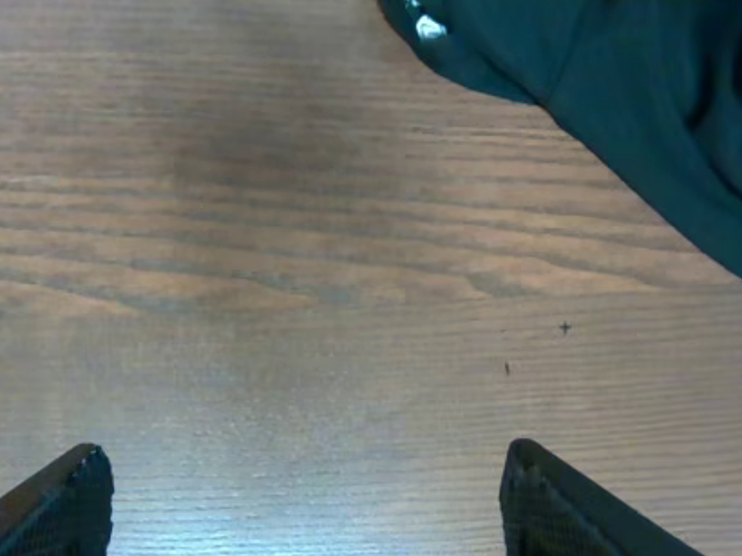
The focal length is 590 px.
How big is the gap between the gripper tips and the dark cloth @ column 681, row 42 in millimetres?
Answer: Approx. 322 mm
